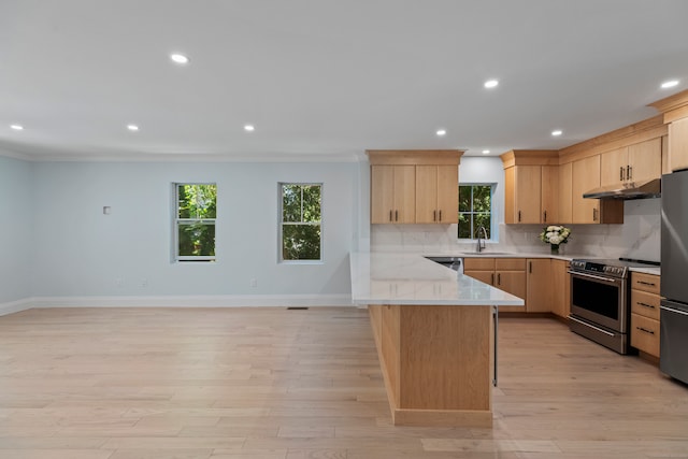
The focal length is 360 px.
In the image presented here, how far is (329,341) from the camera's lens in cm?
388

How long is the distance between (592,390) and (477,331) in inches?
52.9

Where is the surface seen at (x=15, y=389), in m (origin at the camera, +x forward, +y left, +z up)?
(2.74, 2.50, -1.22)

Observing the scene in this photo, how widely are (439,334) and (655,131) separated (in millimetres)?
3283

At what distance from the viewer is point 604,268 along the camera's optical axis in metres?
3.74

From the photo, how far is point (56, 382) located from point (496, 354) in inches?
131

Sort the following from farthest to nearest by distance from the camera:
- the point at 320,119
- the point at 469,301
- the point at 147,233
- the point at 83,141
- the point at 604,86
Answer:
the point at 147,233
the point at 83,141
the point at 320,119
the point at 604,86
the point at 469,301

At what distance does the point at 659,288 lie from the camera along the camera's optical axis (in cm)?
312

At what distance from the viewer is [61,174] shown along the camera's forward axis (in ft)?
18.1

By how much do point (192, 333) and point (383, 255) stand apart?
8.22ft

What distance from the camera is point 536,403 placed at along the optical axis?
8.30 feet

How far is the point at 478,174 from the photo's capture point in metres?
5.54

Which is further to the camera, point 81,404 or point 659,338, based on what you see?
point 659,338

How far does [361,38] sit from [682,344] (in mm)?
3299

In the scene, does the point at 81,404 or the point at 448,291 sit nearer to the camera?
the point at 448,291

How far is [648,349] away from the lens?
3.24 meters

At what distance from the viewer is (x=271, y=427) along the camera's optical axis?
2244mm

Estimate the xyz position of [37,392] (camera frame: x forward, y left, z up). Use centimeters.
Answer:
(269, 230, -122)

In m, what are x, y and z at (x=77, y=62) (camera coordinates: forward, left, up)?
(2.38, 1.76, 1.10)

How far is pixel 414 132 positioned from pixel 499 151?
1.71 m

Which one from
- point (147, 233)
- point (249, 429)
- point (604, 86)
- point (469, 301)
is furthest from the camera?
point (147, 233)

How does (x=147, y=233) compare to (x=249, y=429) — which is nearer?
(x=249, y=429)

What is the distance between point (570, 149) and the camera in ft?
15.9
